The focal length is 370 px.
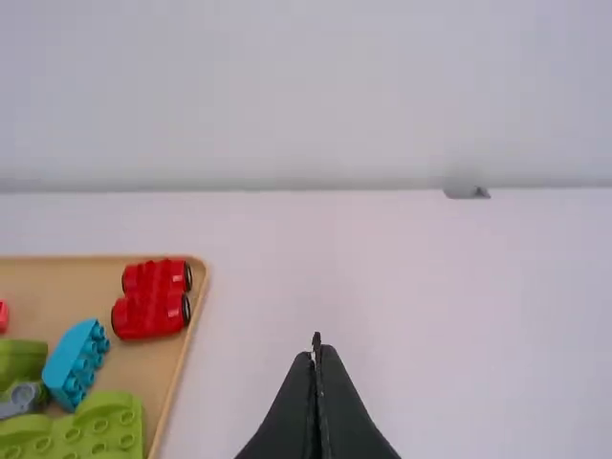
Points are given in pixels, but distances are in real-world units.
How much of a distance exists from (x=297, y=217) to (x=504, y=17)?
0.369m

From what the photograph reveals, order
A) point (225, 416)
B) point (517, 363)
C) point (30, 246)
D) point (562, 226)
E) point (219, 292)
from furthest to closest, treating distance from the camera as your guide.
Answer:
point (562, 226)
point (30, 246)
point (219, 292)
point (517, 363)
point (225, 416)

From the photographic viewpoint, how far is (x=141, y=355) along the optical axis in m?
0.309

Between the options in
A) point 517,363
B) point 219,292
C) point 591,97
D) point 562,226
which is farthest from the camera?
point 591,97

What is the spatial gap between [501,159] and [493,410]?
42.2cm

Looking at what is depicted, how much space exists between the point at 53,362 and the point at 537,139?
2.135 feet

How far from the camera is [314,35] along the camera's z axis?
1.564 feet

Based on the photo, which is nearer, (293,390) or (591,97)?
(293,390)

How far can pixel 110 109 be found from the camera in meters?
0.516

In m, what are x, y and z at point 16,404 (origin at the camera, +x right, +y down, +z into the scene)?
(-0.195, 0.112, 0.243)

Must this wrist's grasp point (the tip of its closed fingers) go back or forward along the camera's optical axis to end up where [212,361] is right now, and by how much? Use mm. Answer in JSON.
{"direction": "forward", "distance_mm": 215}

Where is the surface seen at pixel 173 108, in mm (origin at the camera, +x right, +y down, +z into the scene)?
(-197, -174, 519)

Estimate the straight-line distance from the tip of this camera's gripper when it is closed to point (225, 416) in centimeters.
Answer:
21.4

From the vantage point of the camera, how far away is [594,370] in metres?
0.307

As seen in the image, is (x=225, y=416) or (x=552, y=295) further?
(x=552, y=295)

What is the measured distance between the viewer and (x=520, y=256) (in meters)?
0.434

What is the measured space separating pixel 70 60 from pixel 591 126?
2.429 feet

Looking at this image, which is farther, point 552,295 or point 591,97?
point 591,97

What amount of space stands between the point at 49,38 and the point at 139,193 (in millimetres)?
218

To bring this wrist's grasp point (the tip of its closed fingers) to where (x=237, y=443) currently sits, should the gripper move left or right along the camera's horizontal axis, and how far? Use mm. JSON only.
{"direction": "left", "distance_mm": 53}

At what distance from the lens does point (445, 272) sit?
0.410 meters

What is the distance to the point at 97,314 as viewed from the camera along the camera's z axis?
347 mm

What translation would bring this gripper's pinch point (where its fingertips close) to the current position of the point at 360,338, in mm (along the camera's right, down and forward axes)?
(40, 60, 237)

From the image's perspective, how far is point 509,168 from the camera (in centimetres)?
58.8

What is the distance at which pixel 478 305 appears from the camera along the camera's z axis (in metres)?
0.367

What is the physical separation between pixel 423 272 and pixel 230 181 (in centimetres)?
32.8

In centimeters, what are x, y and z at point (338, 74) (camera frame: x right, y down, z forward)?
(3.2, -21.5, 50.4)
